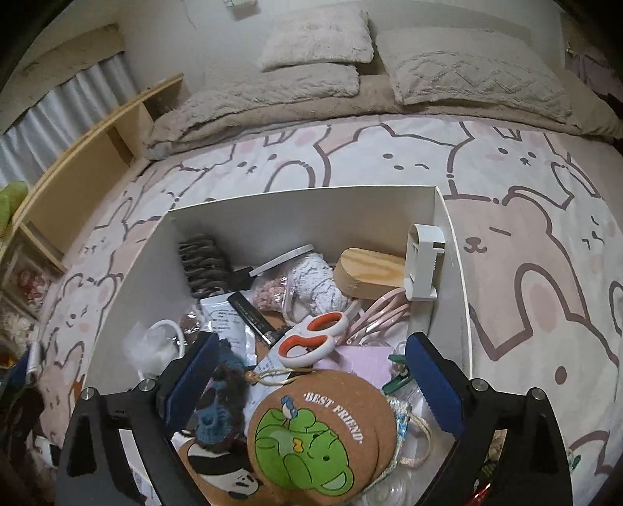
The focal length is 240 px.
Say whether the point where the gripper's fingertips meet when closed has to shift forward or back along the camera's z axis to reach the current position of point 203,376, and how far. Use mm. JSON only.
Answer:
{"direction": "back", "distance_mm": 40}

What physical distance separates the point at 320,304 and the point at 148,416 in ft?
0.583

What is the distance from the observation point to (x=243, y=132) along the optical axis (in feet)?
2.094

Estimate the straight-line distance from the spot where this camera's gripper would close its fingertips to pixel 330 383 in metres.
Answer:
0.043

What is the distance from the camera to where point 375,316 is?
7.53 inches

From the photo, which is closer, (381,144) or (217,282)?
(217,282)

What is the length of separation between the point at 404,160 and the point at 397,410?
0.404 m

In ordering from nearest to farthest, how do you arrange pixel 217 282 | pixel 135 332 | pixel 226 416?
pixel 226 416 → pixel 135 332 → pixel 217 282

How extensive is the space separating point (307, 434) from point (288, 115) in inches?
28.26

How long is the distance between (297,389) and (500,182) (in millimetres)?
430

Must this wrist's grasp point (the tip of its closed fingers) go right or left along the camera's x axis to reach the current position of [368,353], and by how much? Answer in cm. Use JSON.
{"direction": "right", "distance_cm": 4.2}

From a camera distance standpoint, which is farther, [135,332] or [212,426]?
[135,332]

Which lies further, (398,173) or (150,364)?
(398,173)

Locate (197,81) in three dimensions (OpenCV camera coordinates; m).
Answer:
(-0.592, -0.943, 0.836)

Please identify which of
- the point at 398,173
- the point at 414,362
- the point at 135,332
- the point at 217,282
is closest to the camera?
the point at 414,362

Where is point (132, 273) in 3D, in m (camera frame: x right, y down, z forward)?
(-0.202, 0.006, 0.212)

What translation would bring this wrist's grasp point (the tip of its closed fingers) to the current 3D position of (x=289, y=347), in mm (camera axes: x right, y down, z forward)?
(-21, 27, 55)

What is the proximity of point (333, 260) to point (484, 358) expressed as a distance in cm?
19.1

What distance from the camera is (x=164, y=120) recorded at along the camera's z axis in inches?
27.01

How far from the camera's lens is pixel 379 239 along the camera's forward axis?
0.224m

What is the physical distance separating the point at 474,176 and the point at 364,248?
0.911 feet

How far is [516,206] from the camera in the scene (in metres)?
0.266

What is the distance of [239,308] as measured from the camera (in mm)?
250

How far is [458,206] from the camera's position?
29.9 cm

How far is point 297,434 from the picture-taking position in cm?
13.4

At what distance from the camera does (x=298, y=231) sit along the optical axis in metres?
0.241

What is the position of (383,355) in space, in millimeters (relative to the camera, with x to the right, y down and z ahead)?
(53, 67, 171)
